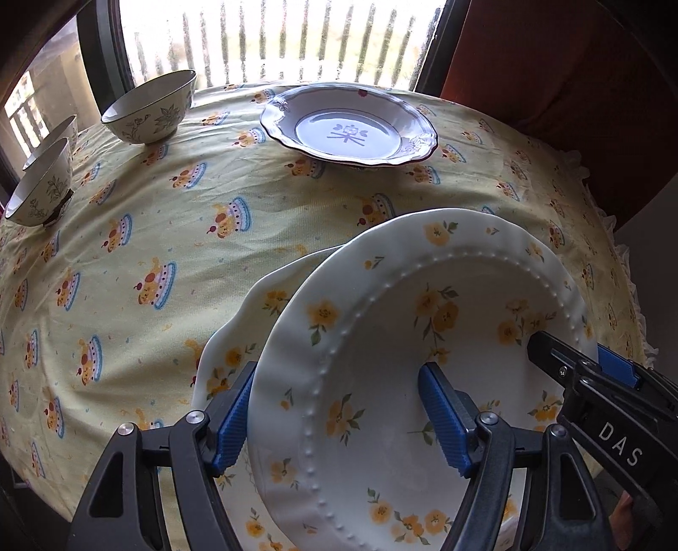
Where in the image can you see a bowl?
(148, 115)

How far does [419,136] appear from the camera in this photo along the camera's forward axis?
0.224 metres

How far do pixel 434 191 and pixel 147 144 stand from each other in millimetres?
344

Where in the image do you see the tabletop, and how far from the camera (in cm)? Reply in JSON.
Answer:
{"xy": [148, 233], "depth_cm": 17.3}

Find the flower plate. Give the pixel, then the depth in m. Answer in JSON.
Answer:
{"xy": [382, 339], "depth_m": 0.108}

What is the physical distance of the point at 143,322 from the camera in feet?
0.480

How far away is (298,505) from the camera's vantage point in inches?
2.85

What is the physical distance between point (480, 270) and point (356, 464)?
0.105 meters

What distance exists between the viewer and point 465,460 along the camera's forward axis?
0.061 m

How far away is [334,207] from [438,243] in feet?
0.380

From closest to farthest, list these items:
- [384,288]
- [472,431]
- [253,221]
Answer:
[472,431] < [384,288] < [253,221]

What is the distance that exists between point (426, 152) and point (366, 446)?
0.759ft

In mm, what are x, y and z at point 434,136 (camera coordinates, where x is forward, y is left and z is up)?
(218, -95, 164)

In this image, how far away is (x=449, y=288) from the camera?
0.114 meters

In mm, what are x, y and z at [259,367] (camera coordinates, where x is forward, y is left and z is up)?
(89, 30, -26)

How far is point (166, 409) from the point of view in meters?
0.128

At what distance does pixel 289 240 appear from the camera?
0.183 m

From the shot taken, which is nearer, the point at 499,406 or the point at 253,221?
the point at 499,406

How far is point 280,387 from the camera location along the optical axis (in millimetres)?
86

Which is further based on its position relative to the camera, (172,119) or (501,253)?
(172,119)

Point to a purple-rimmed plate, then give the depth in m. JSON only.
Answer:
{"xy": [348, 127], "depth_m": 0.245}
